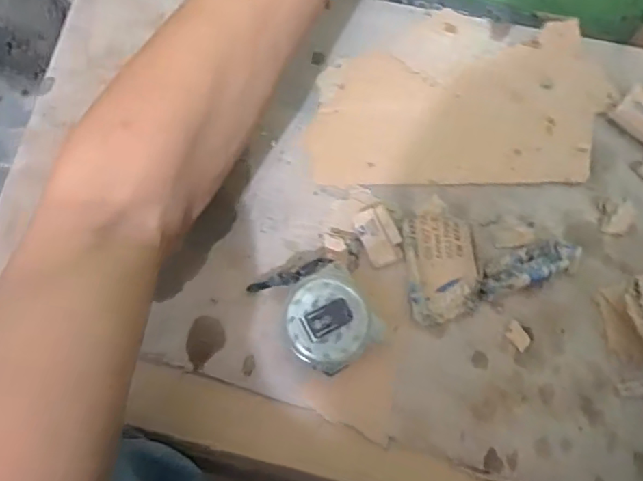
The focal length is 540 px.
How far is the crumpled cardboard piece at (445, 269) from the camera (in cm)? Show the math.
Edges: (433, 195), (448, 321)
True size ≈ 9.1 cm
Apparent size = √((448 − 433)² + (321 − 195)²) = 127 px
Distance from the camera = focal length × true size / apparent size = 540 × 9.1 / 127 = 38.7 cm
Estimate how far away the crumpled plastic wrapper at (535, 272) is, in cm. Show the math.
Edges: (480, 282), (581, 247)
True size ≈ 7.7 cm
Apparent size = √((581 − 480)² + (282 − 247)²) = 107 px
Distance from the camera = focal length × true size / apparent size = 540 × 7.7 / 107 = 38.9 cm
